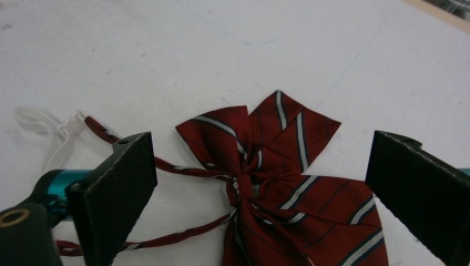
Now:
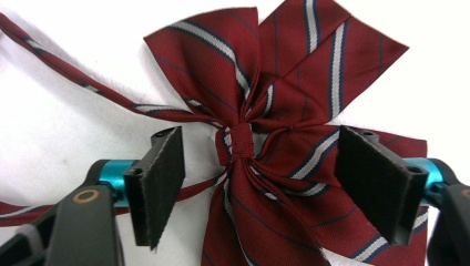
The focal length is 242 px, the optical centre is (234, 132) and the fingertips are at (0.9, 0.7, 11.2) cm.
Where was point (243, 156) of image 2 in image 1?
[246, 196]
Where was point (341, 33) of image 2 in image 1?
[300, 117]
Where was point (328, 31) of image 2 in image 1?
[292, 117]
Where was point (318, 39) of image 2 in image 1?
[287, 121]
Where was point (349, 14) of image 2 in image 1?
[304, 107]
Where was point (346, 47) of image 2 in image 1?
[304, 125]
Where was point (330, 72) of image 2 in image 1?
[297, 141]
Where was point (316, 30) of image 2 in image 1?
[284, 116]
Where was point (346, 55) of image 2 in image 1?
[305, 130]
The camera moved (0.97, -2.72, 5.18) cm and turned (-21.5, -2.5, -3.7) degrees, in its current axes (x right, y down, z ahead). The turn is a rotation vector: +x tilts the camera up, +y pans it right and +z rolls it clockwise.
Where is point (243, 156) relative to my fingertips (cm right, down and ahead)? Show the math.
In image 1: (246, 196)
Lens distortion: small
With the camera's turn undone = (246, 196) rotated by (21.5, 2.5, 3.7) degrees = (255, 105)
Disparity in y = 105 − 156 = -51 px
Pixels from centre = 105 − 132 = -27 px
Depth = (focal length × move down − pixels from centre × move ahead) / disparity = (242 × (-2.72) − (-27) × 5.18) / (-51) = (-658.24 − (-139.86)) / (-51) = -518.38 / (-51) = 10.2 cm
Right of the camera = (x − centre x) × depth / focal length = (243 − 234) × 10.2 / 242 = 0.4 cm
Down from the camera = (y − centre y) × depth / focal length = (156 − 132) × 10.2 / 242 = 1.0 cm
Offset = (right, down, depth) − fingertips = (0.4, 1.0, 10.2) − (0.9, 0.7, 11.2) = (-0.5, 0.3, -1.0) cm
Would closing now pinch that exact spot? yes
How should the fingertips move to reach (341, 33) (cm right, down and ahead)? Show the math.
In image 1: (300, 117)
Lens distortion: small
With the camera's turn undone = (300, 117) rotated by (21.5, 2.5, 3.7) degrees = (323, 23)
Disparity in x = 323 − 341 = -18 px
Pixels from centre = 323 − 234 = 89 px
Depth = (focal length × move right − pixels from centre × move ahead) / disparity = (242 × 0.97 − 89 × 5.18) / (-18) = (234.74 − 461.02) / (-18) = -226.28 / (-18) = 12.6 cm
Right of the camera = (x − centre x) × depth / focal length = (341 − 234) × 12.6 / 242 = 5.6 cm
Down from the camera = (y − centre y) × depth / focal length = (33 − 132) × 12.6 / 242 = -5.2 cm
Offset = (right, down, depth) − fingertips = (5.6, -5.2, 12.6) − (0.9, 0.7, 11.2) = (4.7, -5.9, 1.4) cm
Would closing now pinch that exact spot? no
